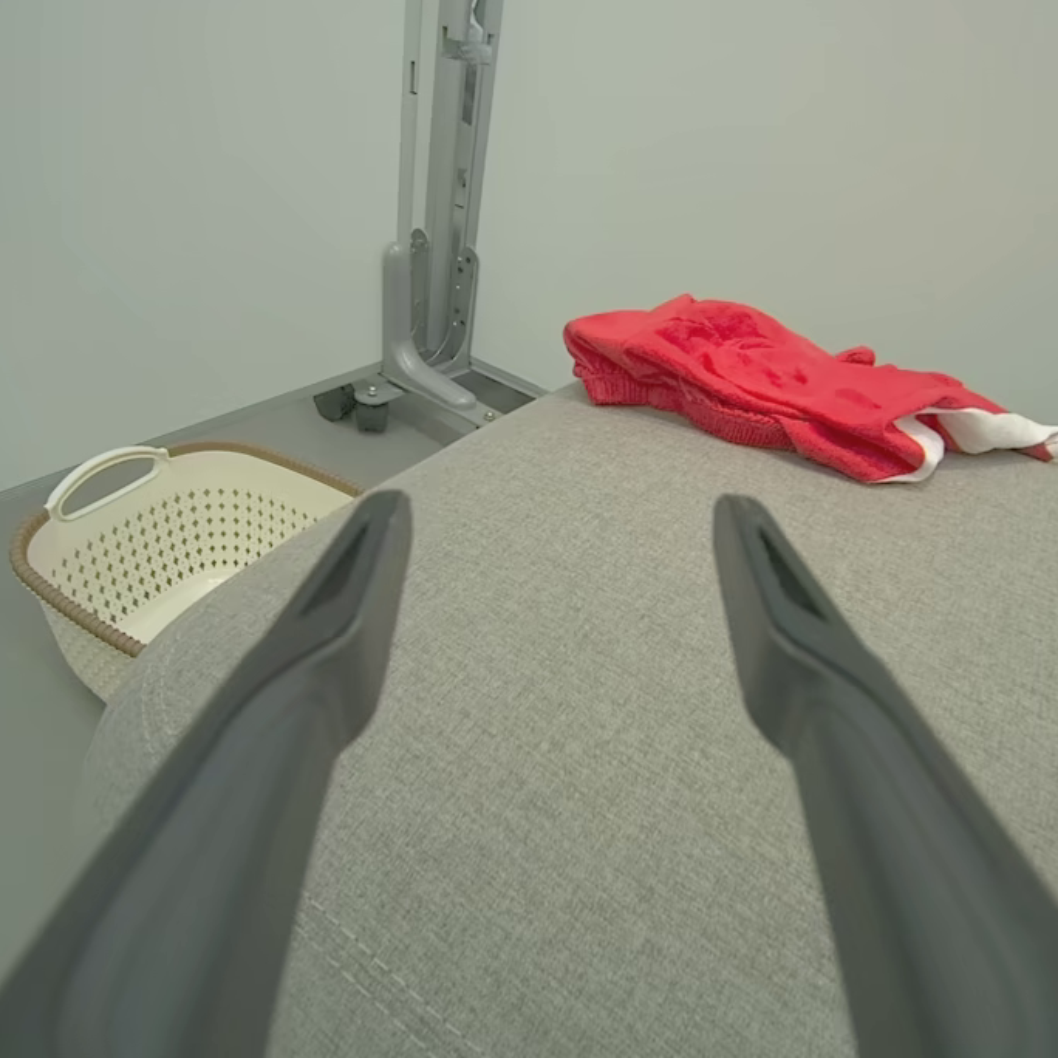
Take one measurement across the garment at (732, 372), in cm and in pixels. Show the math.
Real span ≈ 25.8 cm
Endpoints: (568, 324), (997, 449)
Span in the image = √((997 - 568)² + (449 - 324)²) = 447 px
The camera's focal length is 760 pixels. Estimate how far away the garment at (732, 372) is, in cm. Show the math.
Depth = focal length × real span / span in the image = 760 × 25.8 / 447 = 43.9 cm
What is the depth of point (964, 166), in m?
0.70
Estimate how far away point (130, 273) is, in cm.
72.7
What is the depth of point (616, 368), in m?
0.45
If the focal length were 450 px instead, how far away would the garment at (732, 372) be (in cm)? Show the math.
Depth = focal length × real span / span in the image = 450 × 25.8 / 447 = 26.0 cm
